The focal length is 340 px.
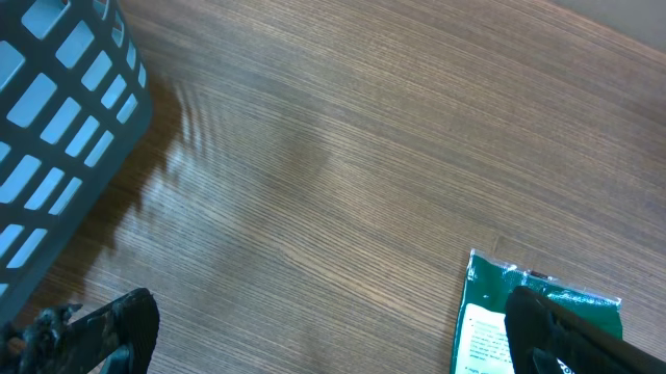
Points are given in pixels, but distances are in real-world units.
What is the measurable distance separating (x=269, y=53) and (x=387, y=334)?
0.876ft

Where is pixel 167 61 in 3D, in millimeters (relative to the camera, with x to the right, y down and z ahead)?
(-151, -115, 304)

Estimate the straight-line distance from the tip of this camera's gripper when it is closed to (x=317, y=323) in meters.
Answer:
0.176

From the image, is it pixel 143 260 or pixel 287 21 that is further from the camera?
pixel 287 21

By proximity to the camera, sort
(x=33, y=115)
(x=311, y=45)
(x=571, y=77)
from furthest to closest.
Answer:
(x=571, y=77) > (x=311, y=45) > (x=33, y=115)

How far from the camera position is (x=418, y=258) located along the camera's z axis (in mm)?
278

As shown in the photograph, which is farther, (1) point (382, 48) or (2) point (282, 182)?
(1) point (382, 48)

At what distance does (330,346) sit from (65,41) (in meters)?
0.248

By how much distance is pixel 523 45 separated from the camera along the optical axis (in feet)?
1.151

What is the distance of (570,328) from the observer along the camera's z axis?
72 millimetres

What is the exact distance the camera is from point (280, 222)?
27.5 centimetres

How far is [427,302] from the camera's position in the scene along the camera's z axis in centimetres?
26.9

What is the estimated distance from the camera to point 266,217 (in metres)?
0.275

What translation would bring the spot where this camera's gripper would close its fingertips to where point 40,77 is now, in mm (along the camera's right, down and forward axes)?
(-140, -87, 65)

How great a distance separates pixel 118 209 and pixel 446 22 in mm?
355

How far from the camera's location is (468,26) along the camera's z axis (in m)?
0.351

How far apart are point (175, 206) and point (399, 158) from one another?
192 millimetres

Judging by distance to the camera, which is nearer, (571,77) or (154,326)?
(154,326)

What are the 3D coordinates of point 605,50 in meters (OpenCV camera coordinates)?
(0.293, -0.149, 0.360)

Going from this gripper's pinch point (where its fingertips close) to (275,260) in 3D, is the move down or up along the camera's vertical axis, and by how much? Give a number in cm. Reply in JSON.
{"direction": "down", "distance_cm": 2.3}

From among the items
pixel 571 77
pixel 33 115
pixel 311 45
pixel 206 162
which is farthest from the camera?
pixel 571 77

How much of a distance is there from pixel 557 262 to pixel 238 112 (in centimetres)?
30.6

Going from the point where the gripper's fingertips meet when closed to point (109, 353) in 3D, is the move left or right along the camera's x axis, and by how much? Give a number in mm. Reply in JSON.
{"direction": "left", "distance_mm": 49}

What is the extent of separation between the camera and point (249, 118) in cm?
29.7

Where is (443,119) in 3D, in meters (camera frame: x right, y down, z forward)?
(0.103, -0.064, 0.316)

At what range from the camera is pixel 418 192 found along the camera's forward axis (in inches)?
11.58

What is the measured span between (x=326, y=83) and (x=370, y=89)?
0.139 feet
